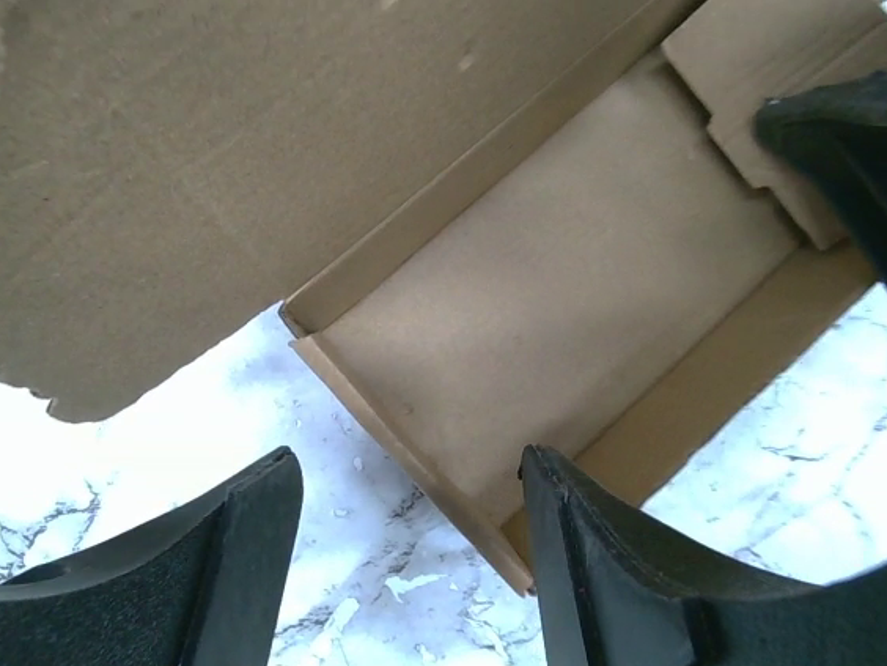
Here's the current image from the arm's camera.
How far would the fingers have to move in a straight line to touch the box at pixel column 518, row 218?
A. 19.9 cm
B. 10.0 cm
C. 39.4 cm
B

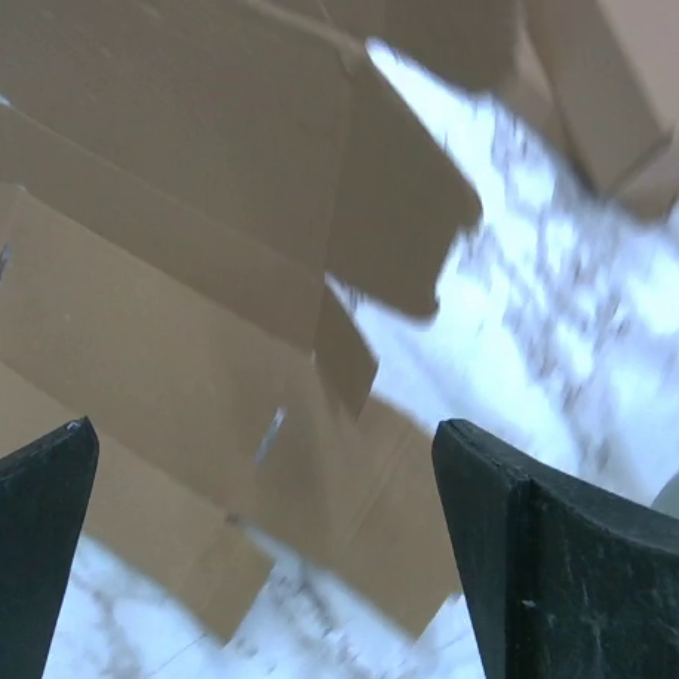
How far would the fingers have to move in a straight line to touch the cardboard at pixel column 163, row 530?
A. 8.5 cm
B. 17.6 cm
B

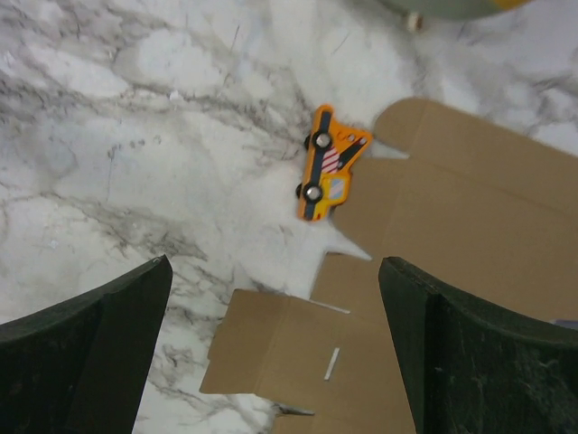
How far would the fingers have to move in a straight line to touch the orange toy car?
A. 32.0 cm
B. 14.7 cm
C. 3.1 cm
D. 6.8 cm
B

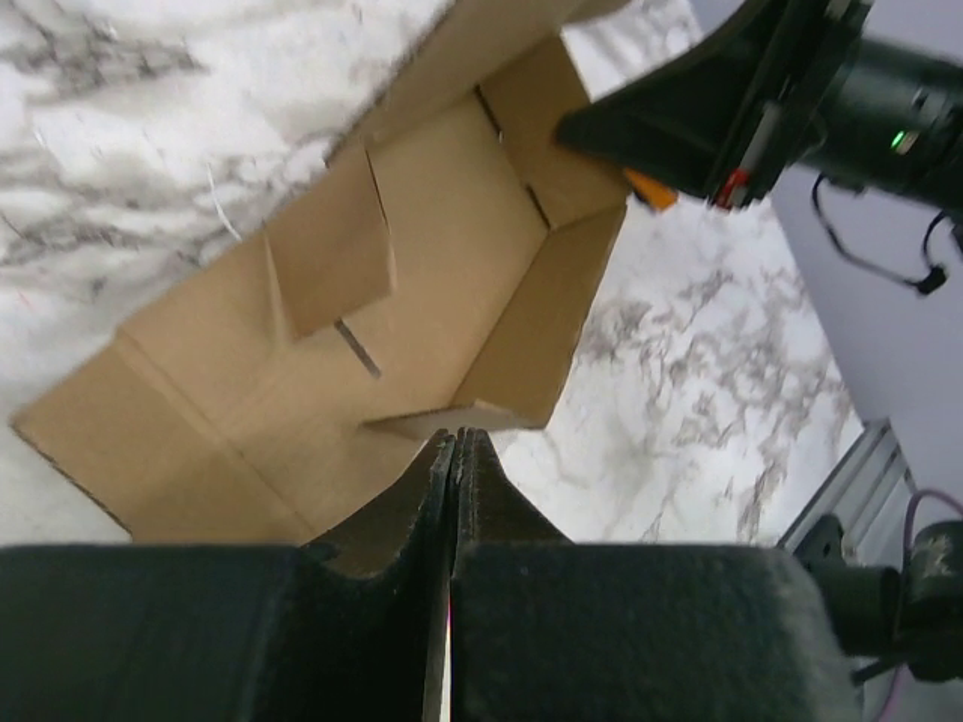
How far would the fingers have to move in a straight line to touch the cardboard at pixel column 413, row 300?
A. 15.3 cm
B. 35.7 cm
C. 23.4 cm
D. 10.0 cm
D

